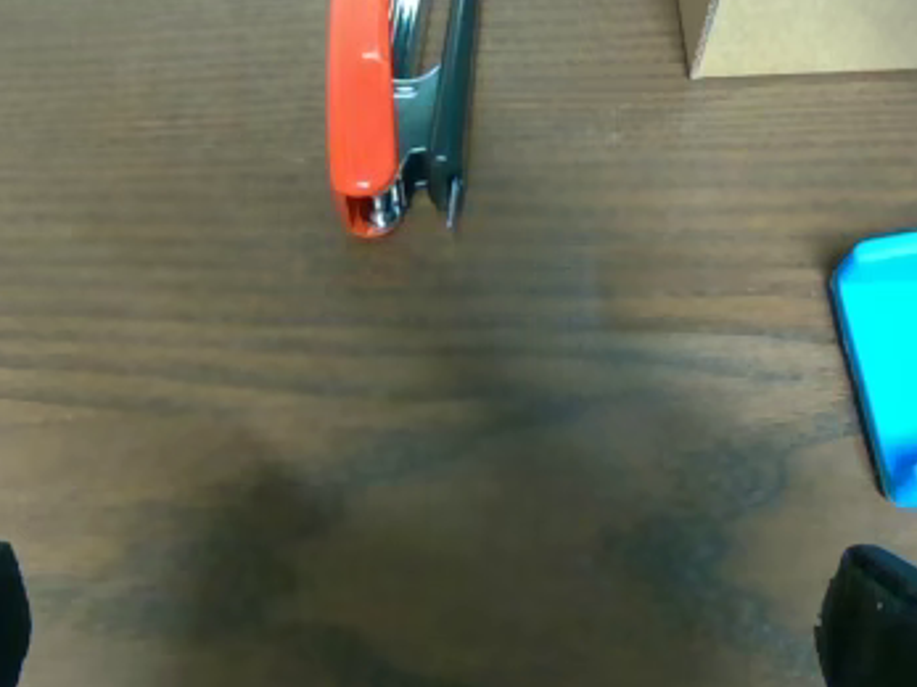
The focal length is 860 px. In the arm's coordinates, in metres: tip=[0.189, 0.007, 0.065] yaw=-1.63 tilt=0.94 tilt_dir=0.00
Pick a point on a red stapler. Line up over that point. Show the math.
Red stapler: pixel (395, 109)
Spot straight below the gripper: (442, 649)
Error right in the image ≈ -0.009 m
Error up in the image ≈ 0.114 m
Image right, in the arm's axes = (cos(yaw), sin(yaw)) = (cos(-1.63), sin(-1.63)) = (-0.059, -0.998)
Image up, in the arm's axes = (-sin(yaw), cos(yaw)) = (0.998, -0.059)
Move = error right × image right + error up × image up = -0.009 × (-0.059, -0.998) + 0.114 × (0.998, -0.059) = (0.114, 0.002) m
Target = tip + move = (0.189, 0.007) + (0.114, 0.002) = (0.303, 0.009) m
Distance to move = √(0.114² + 0.002²) = 0.114 m
Lined up already (within 0.02 m)? 0.114 ≥ 0.02, so no
